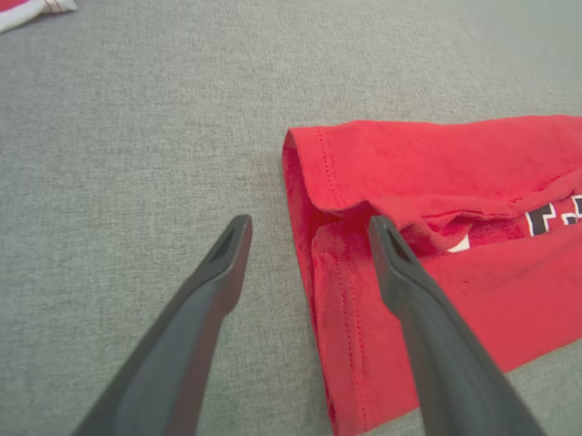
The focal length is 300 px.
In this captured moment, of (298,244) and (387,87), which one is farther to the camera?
(387,87)

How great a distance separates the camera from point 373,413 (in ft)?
0.431

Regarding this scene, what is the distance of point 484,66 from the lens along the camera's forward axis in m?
0.252

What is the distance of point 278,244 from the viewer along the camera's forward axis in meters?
0.150

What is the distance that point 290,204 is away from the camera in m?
0.158

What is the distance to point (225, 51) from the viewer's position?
19.5cm

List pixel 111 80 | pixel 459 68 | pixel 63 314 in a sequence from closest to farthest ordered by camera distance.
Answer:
pixel 63 314
pixel 111 80
pixel 459 68

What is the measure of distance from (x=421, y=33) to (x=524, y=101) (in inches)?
4.33

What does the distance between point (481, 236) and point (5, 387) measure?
23.8 cm

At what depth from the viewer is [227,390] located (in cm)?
12.5

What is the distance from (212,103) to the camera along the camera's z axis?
17.5cm

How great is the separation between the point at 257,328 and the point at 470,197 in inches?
5.47

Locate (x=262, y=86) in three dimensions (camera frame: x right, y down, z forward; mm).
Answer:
(-18, -85, 188)

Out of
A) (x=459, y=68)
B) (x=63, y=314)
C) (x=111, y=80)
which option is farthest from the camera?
(x=459, y=68)

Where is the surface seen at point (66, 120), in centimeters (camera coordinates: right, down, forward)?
(-11.7, -5.1, 15.4)

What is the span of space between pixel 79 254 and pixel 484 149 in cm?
23.6

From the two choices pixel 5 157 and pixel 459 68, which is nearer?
pixel 5 157

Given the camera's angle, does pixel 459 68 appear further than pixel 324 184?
Yes

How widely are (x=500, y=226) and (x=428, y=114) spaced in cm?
9.2

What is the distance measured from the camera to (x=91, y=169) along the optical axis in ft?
0.478

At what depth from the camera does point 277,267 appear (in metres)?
0.146

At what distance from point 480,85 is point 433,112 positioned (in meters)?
0.071

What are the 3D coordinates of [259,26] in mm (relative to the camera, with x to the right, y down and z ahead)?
(-23, -141, 213)
